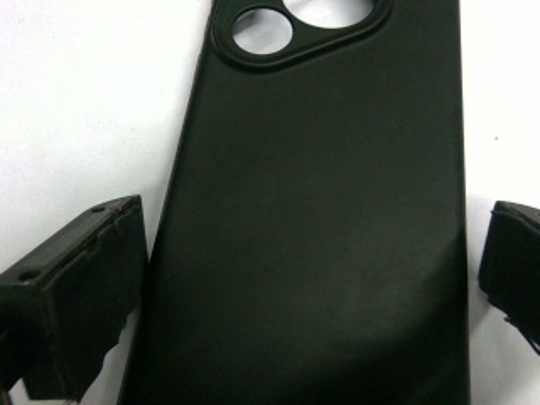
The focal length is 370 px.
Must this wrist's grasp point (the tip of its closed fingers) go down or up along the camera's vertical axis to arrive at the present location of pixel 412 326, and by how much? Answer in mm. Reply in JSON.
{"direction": "down", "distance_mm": 19}

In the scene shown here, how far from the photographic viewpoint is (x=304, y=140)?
0.301ft

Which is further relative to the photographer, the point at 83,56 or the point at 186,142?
the point at 83,56

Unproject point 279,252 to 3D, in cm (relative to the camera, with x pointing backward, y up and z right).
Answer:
(-8.5, -1.2, 0.2)

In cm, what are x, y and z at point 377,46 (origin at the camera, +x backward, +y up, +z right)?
(-9.8, 4.2, 2.9)

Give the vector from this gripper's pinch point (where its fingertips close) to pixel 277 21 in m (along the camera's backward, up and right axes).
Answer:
(-0.007, 0.067, -0.010)

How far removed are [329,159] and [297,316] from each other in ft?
0.12

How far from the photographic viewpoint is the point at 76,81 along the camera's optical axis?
11.6 centimetres

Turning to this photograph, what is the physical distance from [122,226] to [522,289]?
85mm

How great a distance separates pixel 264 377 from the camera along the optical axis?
79 millimetres

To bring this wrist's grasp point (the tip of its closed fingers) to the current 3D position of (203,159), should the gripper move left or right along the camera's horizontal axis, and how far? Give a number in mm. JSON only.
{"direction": "left", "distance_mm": 29}

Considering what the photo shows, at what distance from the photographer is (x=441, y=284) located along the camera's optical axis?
81mm

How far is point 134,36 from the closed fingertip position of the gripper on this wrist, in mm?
85

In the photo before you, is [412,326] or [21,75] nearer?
[412,326]

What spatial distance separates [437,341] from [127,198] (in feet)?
0.25

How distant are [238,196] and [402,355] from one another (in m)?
0.05

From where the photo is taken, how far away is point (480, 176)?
10.4 cm

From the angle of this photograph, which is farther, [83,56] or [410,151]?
[83,56]

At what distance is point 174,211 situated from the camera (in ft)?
0.29

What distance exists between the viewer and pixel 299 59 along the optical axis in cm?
9.8

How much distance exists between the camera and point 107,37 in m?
0.12

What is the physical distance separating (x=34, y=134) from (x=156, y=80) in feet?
0.13

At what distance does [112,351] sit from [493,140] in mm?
119

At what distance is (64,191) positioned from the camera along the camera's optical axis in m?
0.10

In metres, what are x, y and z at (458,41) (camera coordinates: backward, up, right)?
(-0.097, 0.044, 0.051)
